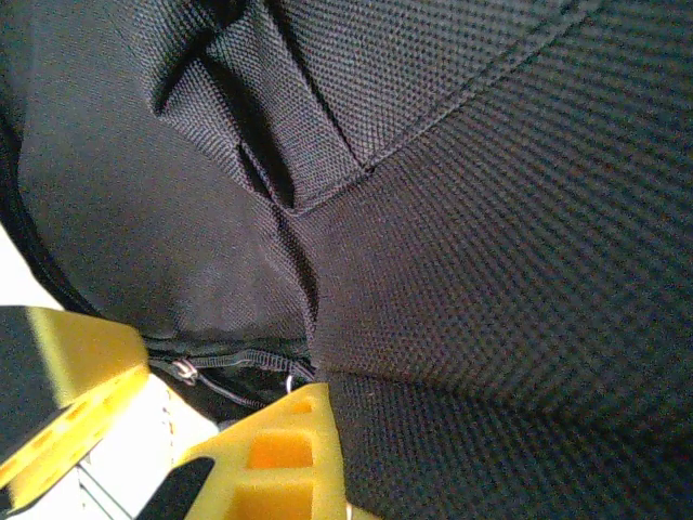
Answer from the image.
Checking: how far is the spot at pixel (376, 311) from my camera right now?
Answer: Approx. 8.1 cm
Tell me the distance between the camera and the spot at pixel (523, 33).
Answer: Approx. 6.1 cm
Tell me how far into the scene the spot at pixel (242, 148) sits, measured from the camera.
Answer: Approx. 10.9 cm
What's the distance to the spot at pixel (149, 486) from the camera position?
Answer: Approx. 38.2 cm
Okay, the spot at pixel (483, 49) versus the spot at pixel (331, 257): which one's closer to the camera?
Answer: The spot at pixel (483, 49)
